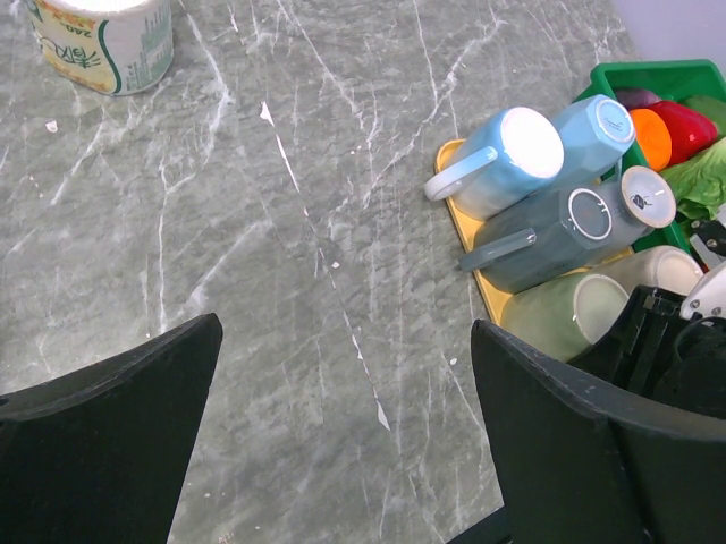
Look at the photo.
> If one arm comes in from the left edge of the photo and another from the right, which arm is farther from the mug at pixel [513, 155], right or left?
left
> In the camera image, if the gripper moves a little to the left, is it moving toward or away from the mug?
away from
